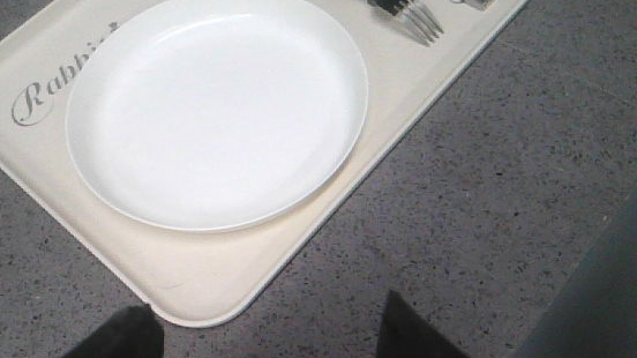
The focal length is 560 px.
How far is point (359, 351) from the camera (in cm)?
28.2
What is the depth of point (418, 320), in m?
0.108
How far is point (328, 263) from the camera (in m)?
0.306
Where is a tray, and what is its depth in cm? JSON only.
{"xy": [200, 278], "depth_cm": 30.8}
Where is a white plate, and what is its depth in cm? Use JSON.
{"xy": [217, 110], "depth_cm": 36.0}
